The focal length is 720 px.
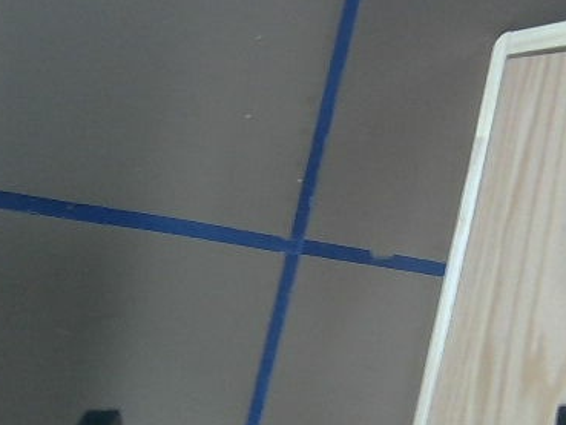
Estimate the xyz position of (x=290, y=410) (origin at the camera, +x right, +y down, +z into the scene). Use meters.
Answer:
(0.005, 0.132, 0.472)

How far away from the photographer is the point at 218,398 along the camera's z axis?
17.95 inches

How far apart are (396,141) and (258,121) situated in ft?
0.305

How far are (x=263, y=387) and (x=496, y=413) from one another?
14.7cm

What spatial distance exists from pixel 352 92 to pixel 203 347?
18.5 cm

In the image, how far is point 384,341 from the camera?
0.485 m

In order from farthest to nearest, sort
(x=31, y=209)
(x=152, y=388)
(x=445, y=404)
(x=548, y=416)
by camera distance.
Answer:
(x=445, y=404)
(x=152, y=388)
(x=31, y=209)
(x=548, y=416)

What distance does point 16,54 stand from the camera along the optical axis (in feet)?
1.290

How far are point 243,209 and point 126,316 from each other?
9.6 centimetres

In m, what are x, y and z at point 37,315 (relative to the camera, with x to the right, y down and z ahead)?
(-0.143, 0.060, 0.416)

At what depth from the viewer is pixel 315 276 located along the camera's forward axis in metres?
0.463

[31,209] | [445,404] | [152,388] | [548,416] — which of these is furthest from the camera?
[445,404]

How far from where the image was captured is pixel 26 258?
40.9cm

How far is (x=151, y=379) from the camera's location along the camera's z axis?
0.441m

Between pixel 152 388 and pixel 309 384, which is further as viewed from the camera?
pixel 309 384

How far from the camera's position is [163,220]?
0.429 metres

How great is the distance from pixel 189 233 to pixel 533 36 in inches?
9.39

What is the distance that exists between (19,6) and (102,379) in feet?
0.714

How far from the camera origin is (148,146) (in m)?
0.421

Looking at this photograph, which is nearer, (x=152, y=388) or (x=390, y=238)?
(x=152, y=388)

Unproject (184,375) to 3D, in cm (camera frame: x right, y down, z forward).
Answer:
(-6.2, 10.2, 44.7)

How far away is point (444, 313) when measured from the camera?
1.600 ft

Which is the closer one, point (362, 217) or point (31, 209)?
point (31, 209)
